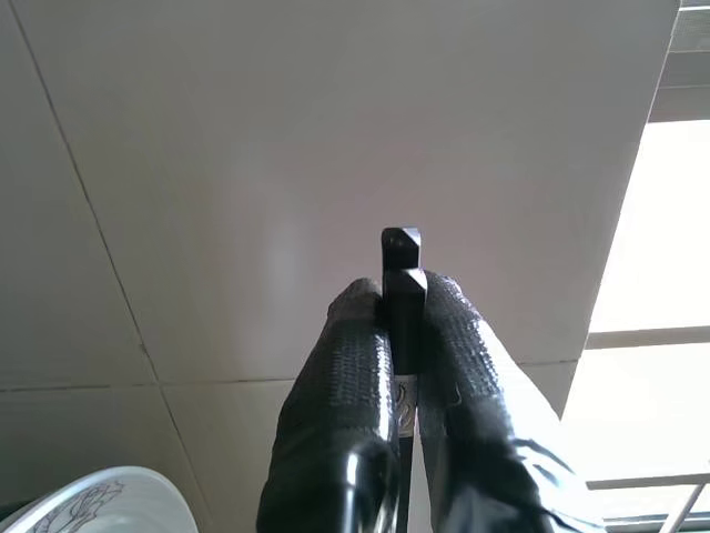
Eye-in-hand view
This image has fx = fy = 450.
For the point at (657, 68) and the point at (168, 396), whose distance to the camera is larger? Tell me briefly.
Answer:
The point at (168, 396), I'd say.
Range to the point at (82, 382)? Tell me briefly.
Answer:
About 29 cm from the camera.
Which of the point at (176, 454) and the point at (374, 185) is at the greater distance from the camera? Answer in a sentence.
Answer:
The point at (176, 454) sits farther back.
